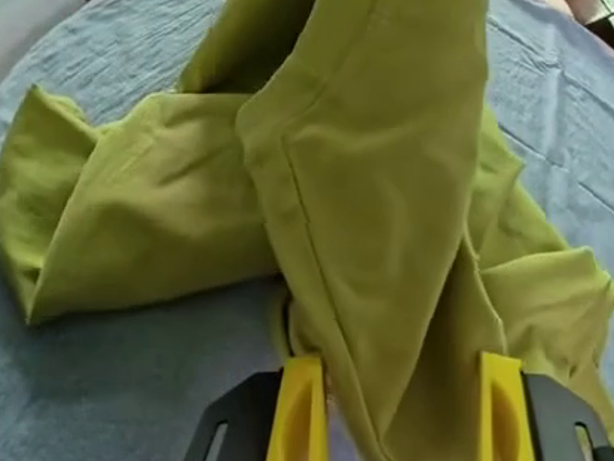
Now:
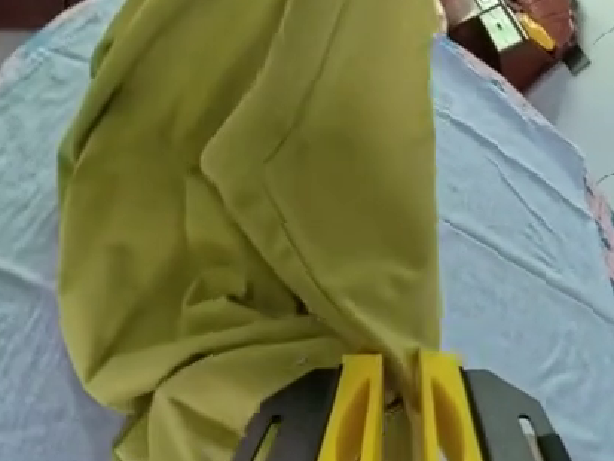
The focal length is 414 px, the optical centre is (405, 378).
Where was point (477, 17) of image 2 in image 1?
[606, 18]
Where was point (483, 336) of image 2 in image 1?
out of view
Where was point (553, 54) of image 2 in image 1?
out of view
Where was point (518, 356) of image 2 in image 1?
out of view
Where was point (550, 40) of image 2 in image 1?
out of view
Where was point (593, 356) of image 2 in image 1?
out of view
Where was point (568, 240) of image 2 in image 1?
out of view
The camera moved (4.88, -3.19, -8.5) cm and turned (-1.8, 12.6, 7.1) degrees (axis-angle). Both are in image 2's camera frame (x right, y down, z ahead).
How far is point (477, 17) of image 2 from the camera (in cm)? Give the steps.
Match in image 1: (606, 18)
Lens distortion: too large to triangulate
Estimated depth ≈ 135.5 cm
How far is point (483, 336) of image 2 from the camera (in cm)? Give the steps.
Match in image 1: out of view, so can't triangulate
Estimated depth ≈ 53.1 cm
